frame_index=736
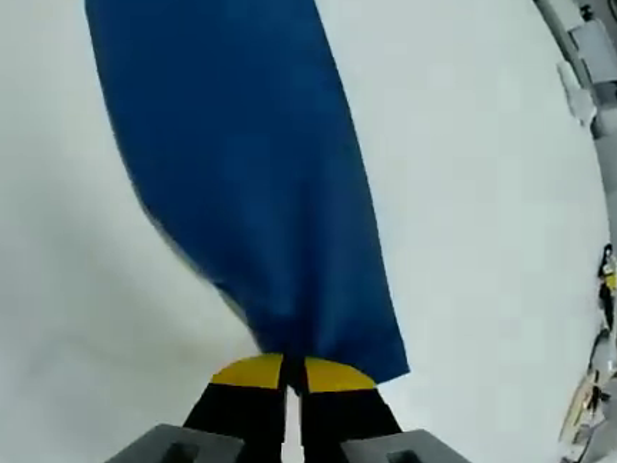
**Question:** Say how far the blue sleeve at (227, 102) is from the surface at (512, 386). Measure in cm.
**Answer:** about 35.8 centimetres

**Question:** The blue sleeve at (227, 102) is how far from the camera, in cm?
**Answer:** about 10.8 centimetres

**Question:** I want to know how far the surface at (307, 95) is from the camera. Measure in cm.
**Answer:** about 11.7 centimetres

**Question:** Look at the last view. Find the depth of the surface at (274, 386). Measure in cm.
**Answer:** about 8.6 centimetres

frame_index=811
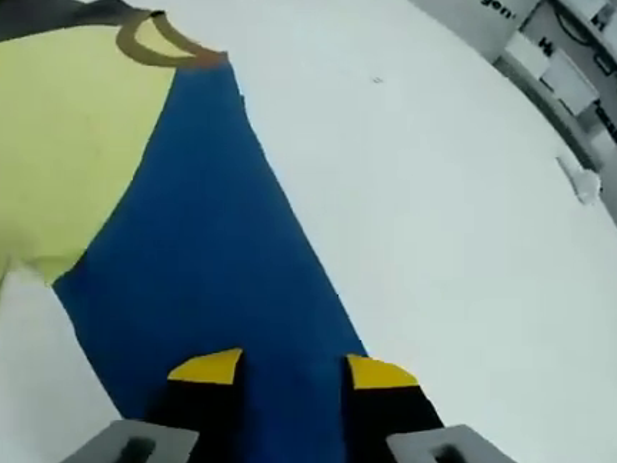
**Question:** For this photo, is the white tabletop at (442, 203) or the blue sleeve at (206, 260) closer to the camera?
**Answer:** the blue sleeve

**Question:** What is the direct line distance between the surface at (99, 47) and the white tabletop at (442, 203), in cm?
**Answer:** about 33.7 centimetres

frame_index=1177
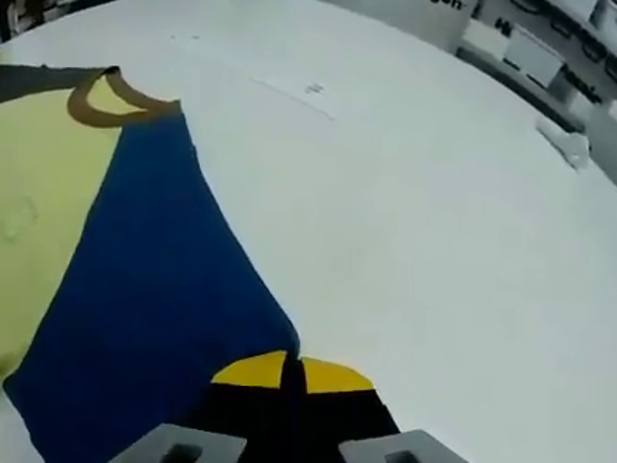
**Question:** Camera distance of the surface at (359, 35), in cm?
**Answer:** about 49.1 centimetres

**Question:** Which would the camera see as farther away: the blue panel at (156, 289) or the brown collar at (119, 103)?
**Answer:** the brown collar

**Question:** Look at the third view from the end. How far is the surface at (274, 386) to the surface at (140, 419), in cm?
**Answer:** about 7.4 centimetres

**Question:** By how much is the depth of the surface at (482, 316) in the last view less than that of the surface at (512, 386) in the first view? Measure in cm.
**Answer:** 7.8 centimetres

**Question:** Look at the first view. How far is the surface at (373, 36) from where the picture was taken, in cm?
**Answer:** about 16.4 centimetres

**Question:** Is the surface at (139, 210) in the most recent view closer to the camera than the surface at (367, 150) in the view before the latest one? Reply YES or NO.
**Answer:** YES

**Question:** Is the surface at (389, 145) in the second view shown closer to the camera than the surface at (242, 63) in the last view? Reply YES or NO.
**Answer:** YES

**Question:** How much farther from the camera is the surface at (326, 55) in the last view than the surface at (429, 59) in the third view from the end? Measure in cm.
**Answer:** 17.8 centimetres

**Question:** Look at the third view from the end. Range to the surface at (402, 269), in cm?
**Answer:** about 16.3 centimetres

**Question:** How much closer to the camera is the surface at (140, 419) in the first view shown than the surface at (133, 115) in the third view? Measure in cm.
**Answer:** 9.5 centimetres

